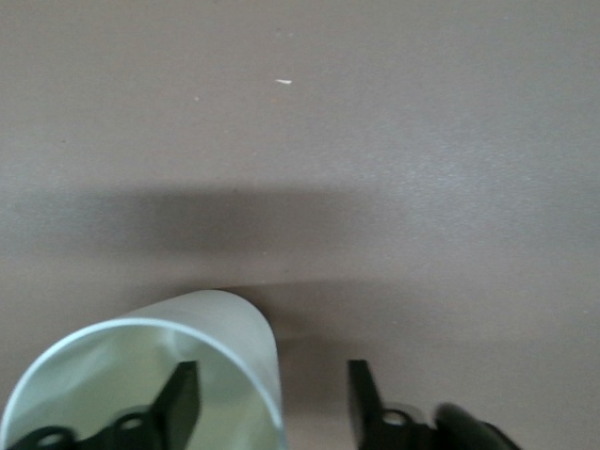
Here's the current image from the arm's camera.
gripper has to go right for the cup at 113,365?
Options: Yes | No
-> No
